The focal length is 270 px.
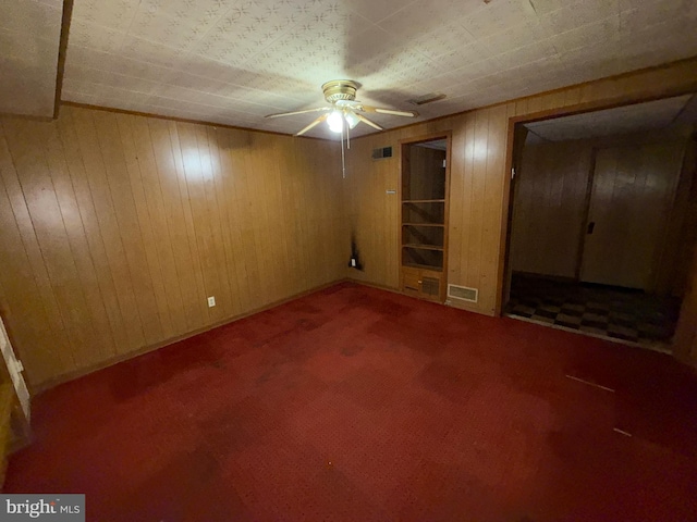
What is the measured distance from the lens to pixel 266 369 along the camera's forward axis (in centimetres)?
240

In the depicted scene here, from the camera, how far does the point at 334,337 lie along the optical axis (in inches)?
113

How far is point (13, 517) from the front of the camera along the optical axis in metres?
1.30

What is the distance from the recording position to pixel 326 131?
3.73 m

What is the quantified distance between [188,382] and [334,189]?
10.6 feet

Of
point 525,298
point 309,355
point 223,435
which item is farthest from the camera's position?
point 525,298

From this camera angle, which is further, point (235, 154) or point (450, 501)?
point (235, 154)

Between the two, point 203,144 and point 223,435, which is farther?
point 203,144

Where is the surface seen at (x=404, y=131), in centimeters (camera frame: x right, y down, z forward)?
(75, -174, 361)

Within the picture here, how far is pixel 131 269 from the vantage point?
2605mm

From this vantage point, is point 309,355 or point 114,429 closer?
point 114,429

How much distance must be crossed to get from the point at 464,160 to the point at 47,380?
454 cm

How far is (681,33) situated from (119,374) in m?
4.70

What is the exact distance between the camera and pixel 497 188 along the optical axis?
297 centimetres

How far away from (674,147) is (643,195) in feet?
2.09

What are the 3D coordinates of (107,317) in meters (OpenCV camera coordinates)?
(-2.25, 0.52, 2.52)

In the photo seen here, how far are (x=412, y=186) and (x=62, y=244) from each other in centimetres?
411

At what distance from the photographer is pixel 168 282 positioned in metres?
2.84

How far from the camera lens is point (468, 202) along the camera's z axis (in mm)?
3199

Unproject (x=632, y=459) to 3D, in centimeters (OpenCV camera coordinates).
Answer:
(152, 106, 144)

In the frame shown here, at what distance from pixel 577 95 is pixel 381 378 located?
2997 mm

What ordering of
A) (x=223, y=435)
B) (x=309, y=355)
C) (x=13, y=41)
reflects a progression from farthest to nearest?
(x=309, y=355) → (x=223, y=435) → (x=13, y=41)

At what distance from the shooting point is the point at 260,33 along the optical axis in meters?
1.47
